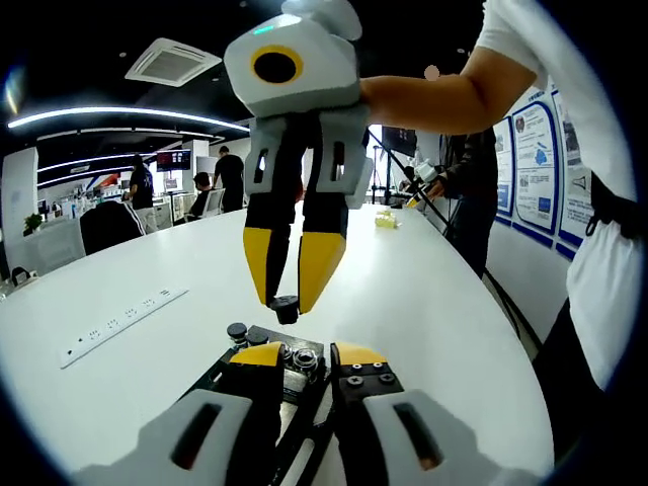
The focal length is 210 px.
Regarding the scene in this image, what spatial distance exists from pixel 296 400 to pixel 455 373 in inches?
7.01

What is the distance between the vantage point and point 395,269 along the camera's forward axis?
0.455 m

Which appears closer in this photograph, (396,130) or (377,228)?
(377,228)

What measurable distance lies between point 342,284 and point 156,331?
328 millimetres

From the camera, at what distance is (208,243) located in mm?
620

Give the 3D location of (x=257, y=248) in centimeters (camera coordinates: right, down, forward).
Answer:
(-3.5, 0.2, 12.4)

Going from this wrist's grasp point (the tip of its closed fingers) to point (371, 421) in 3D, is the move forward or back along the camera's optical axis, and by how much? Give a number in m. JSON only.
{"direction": "back", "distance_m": 0.070}

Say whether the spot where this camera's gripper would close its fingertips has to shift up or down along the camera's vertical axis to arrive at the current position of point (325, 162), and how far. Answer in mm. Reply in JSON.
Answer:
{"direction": "up", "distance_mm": 107}

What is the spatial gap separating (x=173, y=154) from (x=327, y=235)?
143.91 inches

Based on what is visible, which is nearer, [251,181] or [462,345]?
[251,181]

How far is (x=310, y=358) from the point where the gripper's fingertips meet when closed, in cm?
5.8

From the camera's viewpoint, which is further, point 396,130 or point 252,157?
point 396,130

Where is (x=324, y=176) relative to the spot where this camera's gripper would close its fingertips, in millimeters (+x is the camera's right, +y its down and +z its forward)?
(2, -98, 2)

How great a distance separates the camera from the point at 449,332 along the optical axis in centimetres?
23.9

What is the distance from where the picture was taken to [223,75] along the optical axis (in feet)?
8.250

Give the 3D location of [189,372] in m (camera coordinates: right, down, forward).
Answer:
(-0.137, 0.137, 0.172)

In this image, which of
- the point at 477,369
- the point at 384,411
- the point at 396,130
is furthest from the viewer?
the point at 396,130

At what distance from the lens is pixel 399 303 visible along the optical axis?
0.324 m

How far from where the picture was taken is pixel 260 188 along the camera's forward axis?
0.427 feet

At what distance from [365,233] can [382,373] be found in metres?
0.721

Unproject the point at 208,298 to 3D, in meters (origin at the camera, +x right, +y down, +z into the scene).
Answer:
(-0.184, 0.089, 0.324)

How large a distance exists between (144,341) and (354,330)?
29.1 cm

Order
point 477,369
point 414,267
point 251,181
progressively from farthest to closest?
point 414,267, point 477,369, point 251,181

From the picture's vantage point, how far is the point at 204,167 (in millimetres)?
3512

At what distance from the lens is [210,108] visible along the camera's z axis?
12.085ft

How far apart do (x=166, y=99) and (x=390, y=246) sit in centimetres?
469.1

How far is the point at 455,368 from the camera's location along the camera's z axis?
6.97 inches
